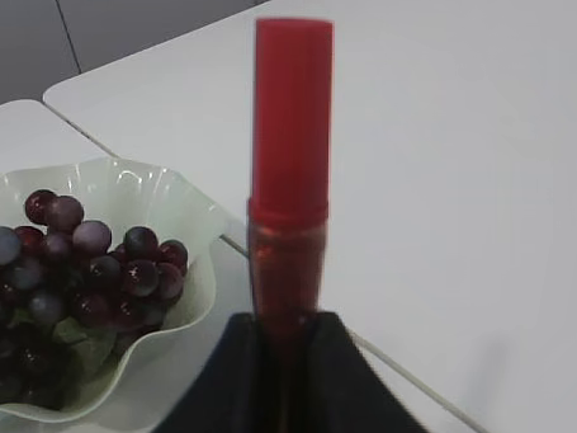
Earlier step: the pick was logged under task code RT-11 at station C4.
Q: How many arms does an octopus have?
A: Eight
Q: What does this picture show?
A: A red cylindrical object stands upright in front of the camera, with a pale bowl of dark grapes on the left and white surfaces behind.
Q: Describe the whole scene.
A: An upright red cylinder is close to the camera, with blurry dark shapes around its lower end. To the left, a pale wavy-edged bowl holds a bunch of dark purple grapes. The background is mostly plain white surfaces with a thin line running diagonally between them.
Q: Estimate the distance between the camera and the spot at pixel (483, 422). (Unit: inches) Round it. Write numbers in words.
A: twelve inches
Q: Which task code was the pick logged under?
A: RT-11
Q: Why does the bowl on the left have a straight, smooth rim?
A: It doesn't; its rim is wavy.
